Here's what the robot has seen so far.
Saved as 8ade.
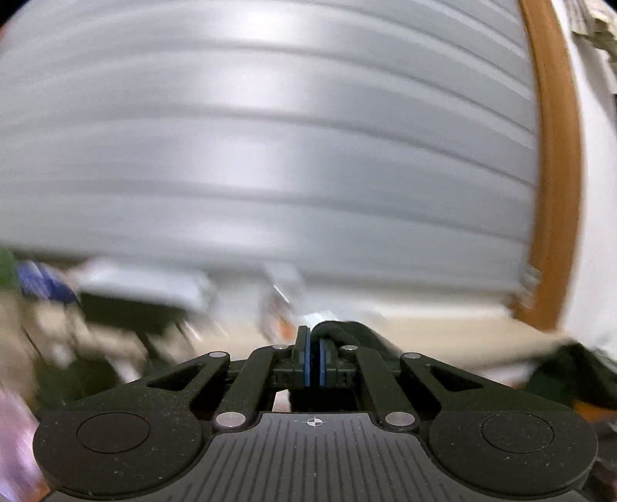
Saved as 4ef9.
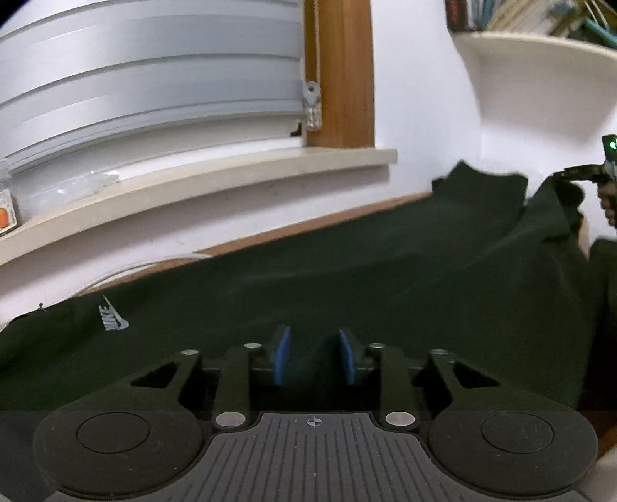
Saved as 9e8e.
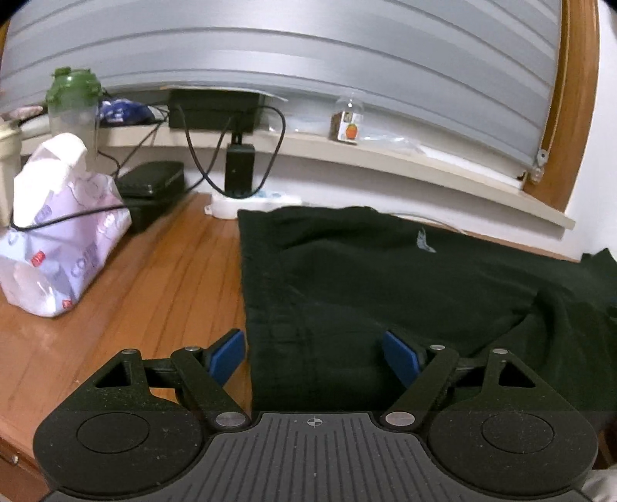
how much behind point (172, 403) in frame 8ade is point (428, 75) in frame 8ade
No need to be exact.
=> approx. 319 millimeters
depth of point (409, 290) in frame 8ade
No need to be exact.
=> approx. 476 millimeters
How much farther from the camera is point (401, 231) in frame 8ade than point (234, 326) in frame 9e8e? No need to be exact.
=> 216 millimeters
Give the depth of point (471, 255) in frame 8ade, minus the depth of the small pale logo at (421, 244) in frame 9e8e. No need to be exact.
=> 69 millimeters
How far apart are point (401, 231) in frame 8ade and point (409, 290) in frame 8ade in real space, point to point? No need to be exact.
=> approx. 108 millimeters
